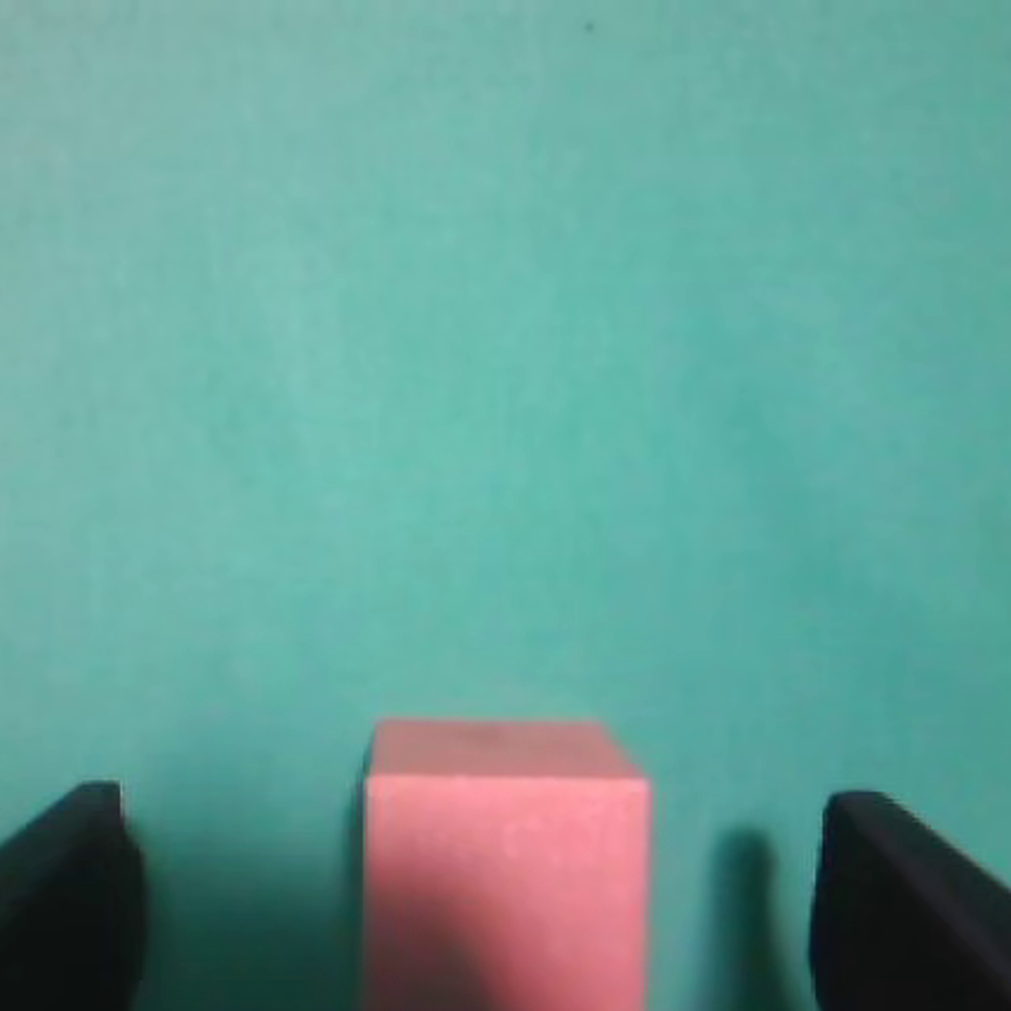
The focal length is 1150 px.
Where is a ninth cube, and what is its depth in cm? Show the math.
Location: (503, 889)
Edges: (364, 891), (649, 891)
Apparent size = 649 - 364 = 285 px
Real size ≈ 3.0 cm
Distance from the camera = focal length × real size / apparent size = 1150 × 3.0 / 285 = 12.1 cm
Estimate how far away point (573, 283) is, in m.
0.148
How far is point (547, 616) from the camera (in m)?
0.149
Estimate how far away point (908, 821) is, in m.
0.107
